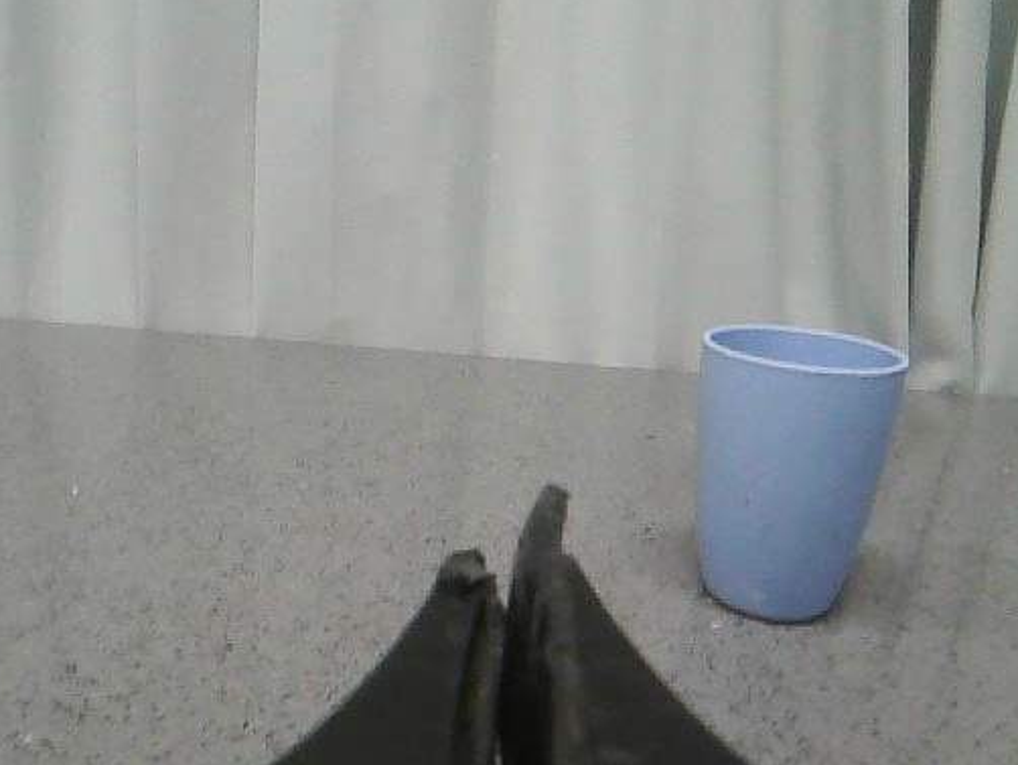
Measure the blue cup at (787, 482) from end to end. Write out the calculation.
True span ≈ 12.3 cm
Edge pixels: (768, 617), (809, 330)
Span in pixels = sqrt((809 - 768)^2 + (617 - 330)^2) = 290 px
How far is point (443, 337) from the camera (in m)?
0.801
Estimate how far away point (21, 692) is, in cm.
31.2
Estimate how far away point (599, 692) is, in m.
0.087
